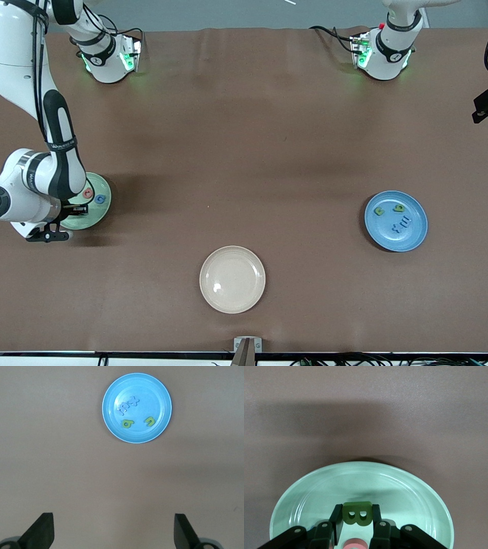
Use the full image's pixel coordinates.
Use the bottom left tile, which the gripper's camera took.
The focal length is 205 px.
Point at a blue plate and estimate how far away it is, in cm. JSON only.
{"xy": [159, 396], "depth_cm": 59.3}
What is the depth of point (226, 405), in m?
0.60
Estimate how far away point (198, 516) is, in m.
0.66
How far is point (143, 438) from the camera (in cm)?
61.0
